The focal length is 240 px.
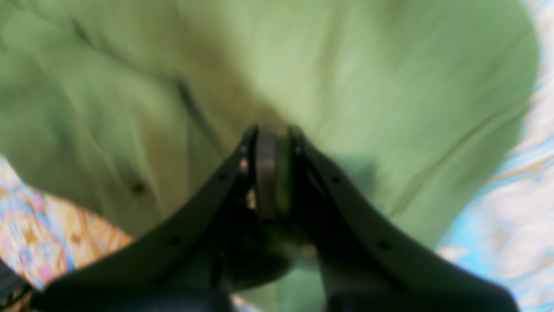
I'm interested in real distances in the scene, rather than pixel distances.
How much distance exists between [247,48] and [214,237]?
11.5cm

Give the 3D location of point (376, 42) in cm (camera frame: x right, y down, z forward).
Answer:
(5.8, -6.7, 13.9)

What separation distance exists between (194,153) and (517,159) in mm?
195

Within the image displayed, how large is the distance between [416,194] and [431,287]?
0.384ft

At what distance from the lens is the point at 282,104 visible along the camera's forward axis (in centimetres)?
14.2

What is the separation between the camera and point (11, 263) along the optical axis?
171 millimetres

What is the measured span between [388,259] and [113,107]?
167 millimetres

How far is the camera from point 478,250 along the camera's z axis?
0.151 m

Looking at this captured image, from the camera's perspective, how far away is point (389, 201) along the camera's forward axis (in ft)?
0.491

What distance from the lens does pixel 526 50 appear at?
13.6cm

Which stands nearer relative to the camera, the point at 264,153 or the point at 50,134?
the point at 264,153

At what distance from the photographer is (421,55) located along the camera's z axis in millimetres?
139

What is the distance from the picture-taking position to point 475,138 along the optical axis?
0.468 ft

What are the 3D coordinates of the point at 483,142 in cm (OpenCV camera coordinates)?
(12.5, -0.8, 14.3)

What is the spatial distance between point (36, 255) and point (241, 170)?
19.3cm

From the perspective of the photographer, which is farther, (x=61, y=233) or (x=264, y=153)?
(x=61, y=233)

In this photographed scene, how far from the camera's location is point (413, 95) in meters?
0.142

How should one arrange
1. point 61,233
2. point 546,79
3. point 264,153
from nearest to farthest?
point 264,153, point 546,79, point 61,233

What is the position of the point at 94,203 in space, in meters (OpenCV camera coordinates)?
(-0.124, 0.032, 0.160)

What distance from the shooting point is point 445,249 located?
0.499ft

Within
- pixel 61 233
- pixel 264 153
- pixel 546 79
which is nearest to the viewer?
pixel 264 153
